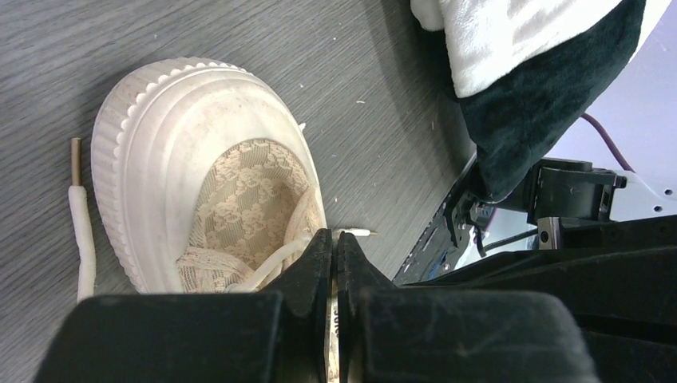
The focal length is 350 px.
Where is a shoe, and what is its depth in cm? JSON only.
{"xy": [205, 175], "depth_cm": 12.3}
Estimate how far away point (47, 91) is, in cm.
12.6
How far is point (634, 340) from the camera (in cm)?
10.1
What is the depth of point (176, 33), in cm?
15.6
